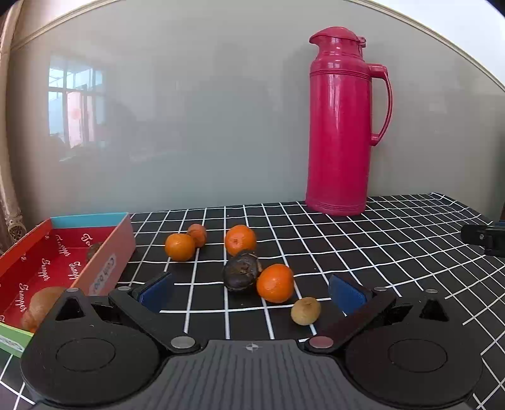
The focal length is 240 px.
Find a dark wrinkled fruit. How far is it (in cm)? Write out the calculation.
Position in the image: (242, 269)
Edge pixels: (224, 284), (258, 260)
Span in pixels = sqrt((258 - 224)**2 + (284 - 260)**2) = 42 px
Actual span ~ 4.5 cm
Depth = focal length * actual span / span in pixels = 240 * 4.5 / 42 = 25.7 cm
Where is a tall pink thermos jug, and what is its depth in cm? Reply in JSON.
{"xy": [342, 137], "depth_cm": 39.6}
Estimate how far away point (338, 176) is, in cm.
42.4
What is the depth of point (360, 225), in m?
0.400
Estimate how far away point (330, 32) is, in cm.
33.5
